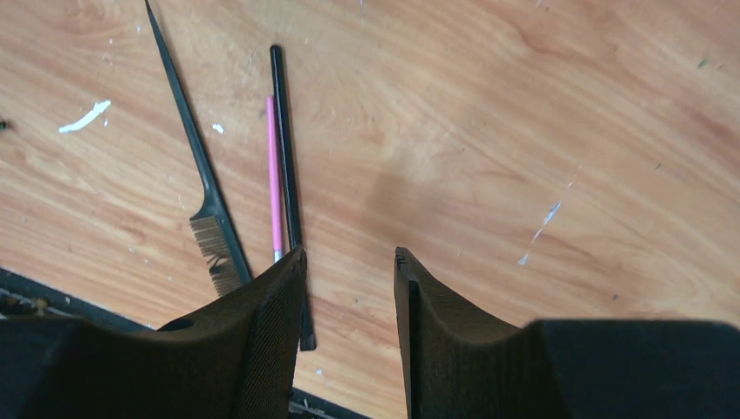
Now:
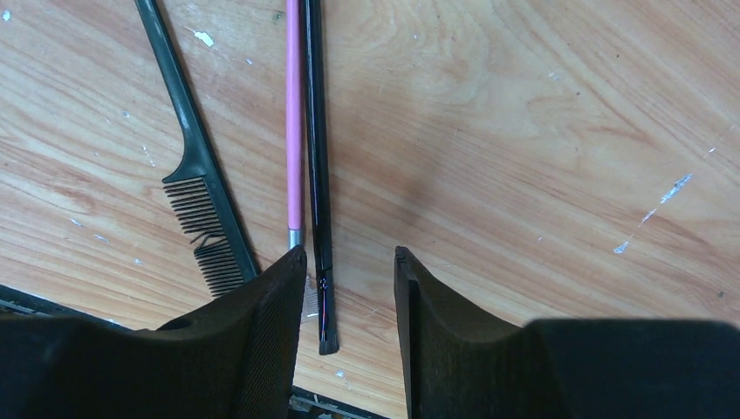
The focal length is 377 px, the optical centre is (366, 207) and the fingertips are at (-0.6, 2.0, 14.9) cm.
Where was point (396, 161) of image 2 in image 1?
[345, 201]
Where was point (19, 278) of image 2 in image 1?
[90, 293]
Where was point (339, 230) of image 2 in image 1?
[309, 251]
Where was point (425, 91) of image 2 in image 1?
[359, 153]
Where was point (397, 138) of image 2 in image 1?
[344, 185]
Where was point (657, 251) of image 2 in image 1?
[553, 262]
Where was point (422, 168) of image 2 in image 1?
[363, 205]
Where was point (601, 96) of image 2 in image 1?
[480, 150]
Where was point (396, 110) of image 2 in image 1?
[341, 166]
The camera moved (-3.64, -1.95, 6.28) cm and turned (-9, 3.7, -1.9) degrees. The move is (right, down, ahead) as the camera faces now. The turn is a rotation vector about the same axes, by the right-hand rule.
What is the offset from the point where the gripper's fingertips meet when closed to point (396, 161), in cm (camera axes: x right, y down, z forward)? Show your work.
Same point in image 1: (345, 201)
Lens distortion: small
Corrected for the turn = (345, 201) rotated by (9, -3.7, 1.9) degrees = (321, 140)
Disparity in x = 321 − 396 = -75 px
Pixels from centre = 321 − 366 = -45 px
Depth = (focal length × move right − pixels from centre × move ahead) / disparity = (377 × (-3.64) − (-45) × 6.28) / (-75) = (-1372.28 − (-282.6)) / (-75) = -1089.68 / (-75) = 14.5 cm
Right of the camera = (x − centre x) × depth / focal length = (396 − 366) × 14.5 / 377 = 1.2 cm
Down from the camera = (y − centre y) × depth / focal length = (161 − 207) × 14.5 / 377 = -1.8 cm
From the fingertips = (right, down, depth) − fingertips = (1.2, -1.8, 14.5) − (-0.6, 2.0, 14.9) = (1.8, -3.8, -0.4) cm
Between the fingers? no
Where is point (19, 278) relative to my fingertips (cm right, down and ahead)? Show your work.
Same point in image 1: (90, 293)
Lens distortion: small
Corrected for the turn = (90, 293) rotated by (9, -3.7, 1.9) degrees = (56, 225)
Disparity in y = 225 − 278 = -53 px
Pixels from centre = 225 − 207 = 18 px
Depth = (focal length × move down − pixels from centre × move ahead) / disparity = (377 × (-1.95) − 18 × 6.28) / (-53) = (-735.15 − 113.04) / (-53) = -848.19 / (-53) = 16.0 cm
Right of the camera ≈ -14.9 cm
Down from the camera ≈ 3.1 cm
From the fingertips = (right, down, depth) − fingertips = (-14.9, 3.1, 16.0) − (-0.6, 2.0, 14.9) = (-14.3, 1.1, 1.1) cm
Between the fingers? no
